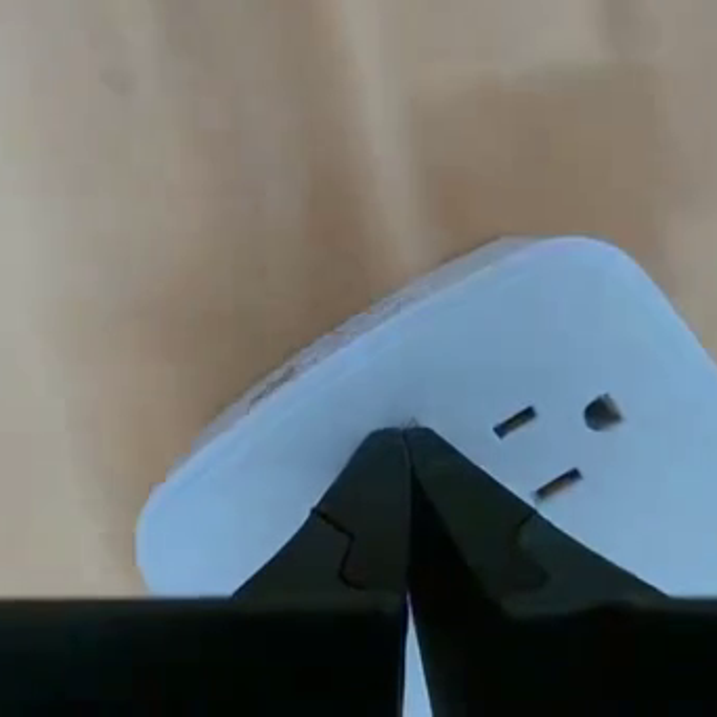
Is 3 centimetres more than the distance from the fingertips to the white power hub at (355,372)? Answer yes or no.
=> yes
